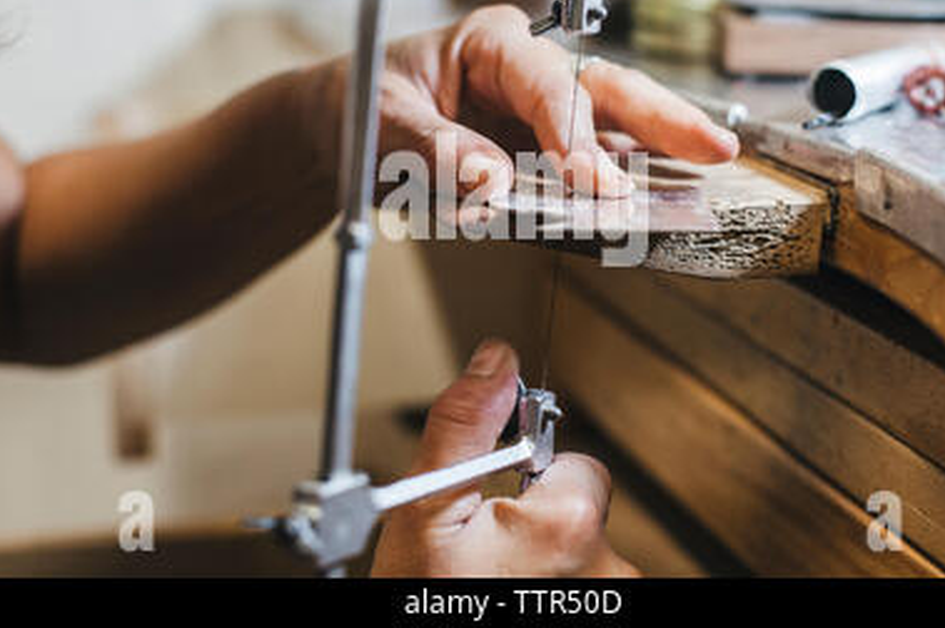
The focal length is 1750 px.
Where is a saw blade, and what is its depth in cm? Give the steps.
Location: (567, 205)
Edge pixels: (544, 387), (582, 36)
Apparent size = √((582 - 544)² + (387 - 36)²) = 353 px
True size ≈ 11.7 cm
Depth = focal length · true size / apparent size = 1750 · 11.7 / 353 = 58.0 cm
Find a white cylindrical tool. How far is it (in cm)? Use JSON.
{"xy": [868, 80], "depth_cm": 66.5}
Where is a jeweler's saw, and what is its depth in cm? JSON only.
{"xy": [342, 487], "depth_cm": 47.6}
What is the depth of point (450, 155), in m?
0.534
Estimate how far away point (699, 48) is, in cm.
88.5
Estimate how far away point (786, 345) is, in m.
0.697
